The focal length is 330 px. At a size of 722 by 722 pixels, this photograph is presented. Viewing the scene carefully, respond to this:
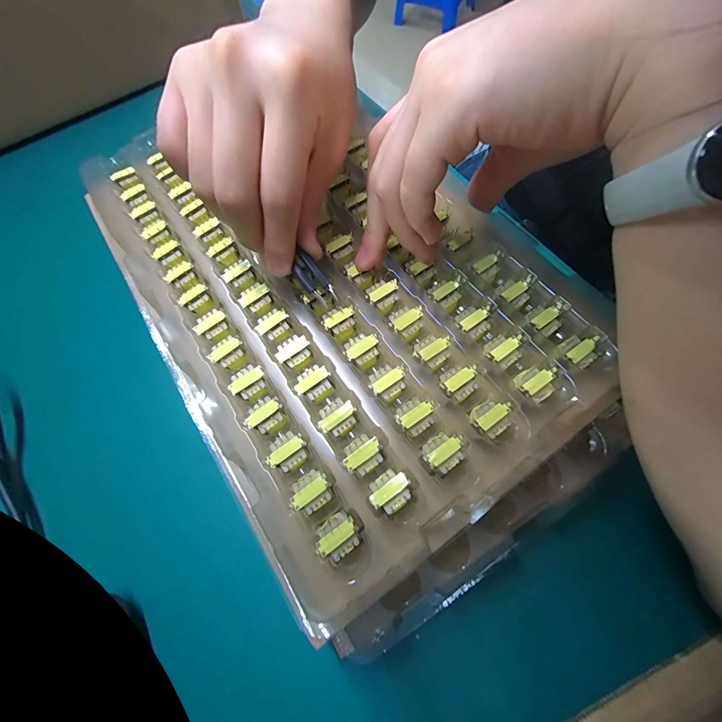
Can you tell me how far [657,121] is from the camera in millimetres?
98

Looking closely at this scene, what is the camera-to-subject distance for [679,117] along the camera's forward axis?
0.094m

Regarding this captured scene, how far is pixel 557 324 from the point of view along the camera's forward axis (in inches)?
7.24

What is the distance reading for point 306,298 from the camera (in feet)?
0.654

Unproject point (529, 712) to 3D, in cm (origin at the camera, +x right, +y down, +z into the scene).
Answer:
(8.1, 16.8, 16.0)

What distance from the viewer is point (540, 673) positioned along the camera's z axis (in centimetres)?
16.8

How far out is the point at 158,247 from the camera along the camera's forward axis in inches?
8.86

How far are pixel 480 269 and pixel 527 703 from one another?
223 mm

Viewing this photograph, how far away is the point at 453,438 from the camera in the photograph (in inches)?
6.39

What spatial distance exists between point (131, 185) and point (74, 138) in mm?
243

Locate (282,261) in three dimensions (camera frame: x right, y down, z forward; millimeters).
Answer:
(-42, -53, 178)

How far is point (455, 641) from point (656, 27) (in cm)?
26.3

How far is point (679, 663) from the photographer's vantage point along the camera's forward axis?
16.0 centimetres

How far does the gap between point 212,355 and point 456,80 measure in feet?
0.549

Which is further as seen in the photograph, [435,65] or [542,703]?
[542,703]

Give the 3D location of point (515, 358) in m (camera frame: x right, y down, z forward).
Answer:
(0.083, -0.001, 0.179)

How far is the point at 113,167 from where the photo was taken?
0.258m

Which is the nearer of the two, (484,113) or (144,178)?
(484,113)

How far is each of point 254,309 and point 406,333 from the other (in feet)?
0.307

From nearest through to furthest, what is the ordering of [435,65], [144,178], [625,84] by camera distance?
[625,84], [435,65], [144,178]

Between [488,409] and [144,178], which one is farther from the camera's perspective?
[144,178]

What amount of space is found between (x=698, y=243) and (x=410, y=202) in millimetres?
100

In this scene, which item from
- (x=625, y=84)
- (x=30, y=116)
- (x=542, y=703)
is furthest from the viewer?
(x=30, y=116)
